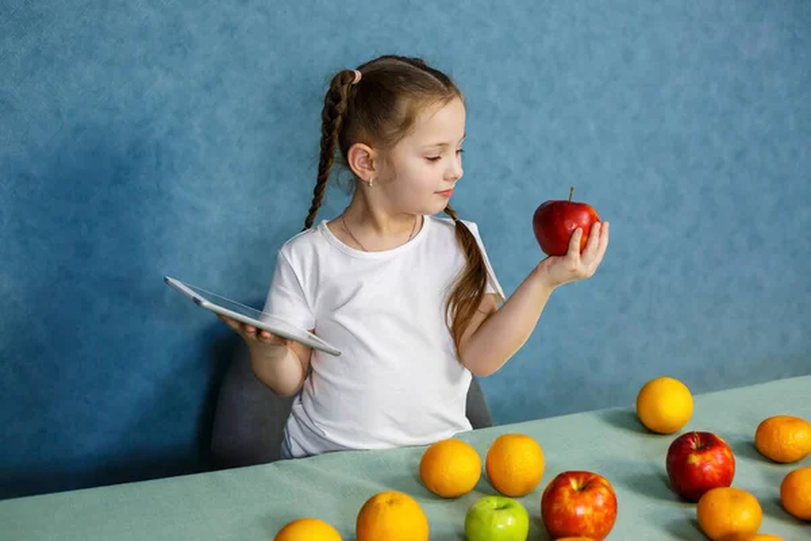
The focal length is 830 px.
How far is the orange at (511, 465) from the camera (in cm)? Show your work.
Endpoints: (514, 433), (514, 497)
Actual size ≈ 8.2 cm
Apparent size = 497 - 433 = 64 px
Distance = focal length × actual size / apparent size = 830 × 8.2 / 64 = 106.3 cm
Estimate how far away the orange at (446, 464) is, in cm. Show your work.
Endpoints: (418, 468), (481, 468)
Actual size ≈ 8.0 cm
Apparent size = 481 - 418 = 63 px
Distance = focal length × actual size / apparent size = 830 × 8.0 / 63 = 105.4 cm
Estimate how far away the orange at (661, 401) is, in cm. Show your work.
Endpoints: (635, 405), (693, 405)
Actual size ≈ 8.7 cm
Apparent size = 693 - 635 = 58 px
Distance = focal length × actual size / apparent size = 830 × 8.7 / 58 = 124.5 cm
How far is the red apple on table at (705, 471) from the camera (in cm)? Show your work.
Endpoints: (695, 431), (695, 502)
Actual size ≈ 9.1 cm
Apparent size = 502 - 431 = 71 px
Distance = focal length × actual size / apparent size = 830 × 9.1 / 71 = 106.4 cm
